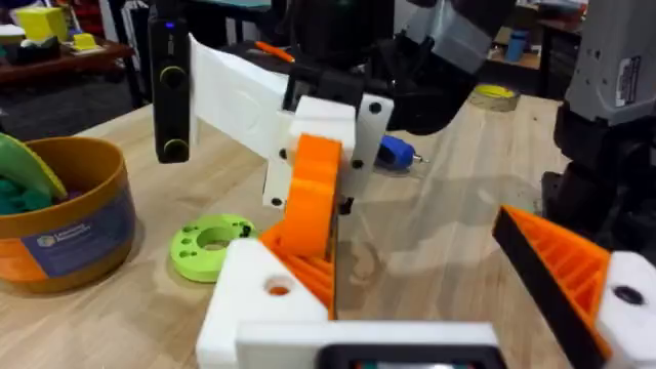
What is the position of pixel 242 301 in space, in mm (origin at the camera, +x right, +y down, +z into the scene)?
(-32, 43, 143)

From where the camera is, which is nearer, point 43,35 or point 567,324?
point 567,324

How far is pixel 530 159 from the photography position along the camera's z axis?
1.994 ft

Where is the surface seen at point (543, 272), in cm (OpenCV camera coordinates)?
(8.1, 3.1, 13.9)

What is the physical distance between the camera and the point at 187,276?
0.353 meters

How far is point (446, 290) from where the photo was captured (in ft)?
1.204

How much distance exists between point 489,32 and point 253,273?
0.756ft

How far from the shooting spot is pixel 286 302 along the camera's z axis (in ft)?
0.469

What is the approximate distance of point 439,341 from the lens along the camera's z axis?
0.390ft

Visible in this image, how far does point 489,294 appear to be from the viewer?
1.200 feet

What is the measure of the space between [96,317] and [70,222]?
0.086 metres

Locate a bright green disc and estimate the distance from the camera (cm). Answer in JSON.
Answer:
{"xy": [210, 246], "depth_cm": 39.7}

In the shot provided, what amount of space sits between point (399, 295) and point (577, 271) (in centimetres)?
23.8

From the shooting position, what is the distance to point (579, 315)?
0.116 metres

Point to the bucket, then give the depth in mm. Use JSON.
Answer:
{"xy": [62, 219], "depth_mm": 298}

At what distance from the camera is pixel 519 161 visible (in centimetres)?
59.9

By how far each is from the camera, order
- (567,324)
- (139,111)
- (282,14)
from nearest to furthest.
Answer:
(567,324)
(139,111)
(282,14)

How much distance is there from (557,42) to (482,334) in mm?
2010

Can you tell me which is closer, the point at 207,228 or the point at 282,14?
the point at 207,228

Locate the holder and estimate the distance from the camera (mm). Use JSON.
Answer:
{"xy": [199, 263], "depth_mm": 353}
